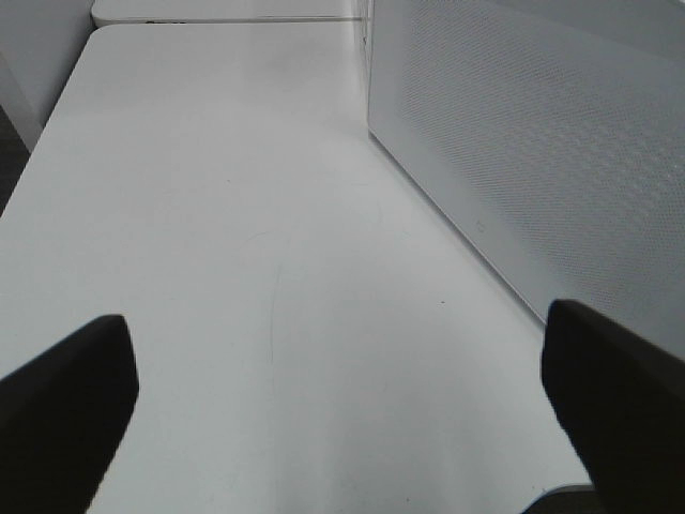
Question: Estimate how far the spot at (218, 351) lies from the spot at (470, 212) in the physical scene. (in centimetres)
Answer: Around 22.8 centimetres

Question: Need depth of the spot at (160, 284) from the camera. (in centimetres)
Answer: Around 43.5 centimetres

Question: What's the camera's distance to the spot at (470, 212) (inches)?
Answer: Around 17.2 inches

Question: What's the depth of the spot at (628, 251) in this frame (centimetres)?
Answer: Around 30.2 centimetres

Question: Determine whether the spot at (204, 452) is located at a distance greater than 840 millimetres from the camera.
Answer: No

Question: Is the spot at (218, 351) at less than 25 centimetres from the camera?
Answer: No

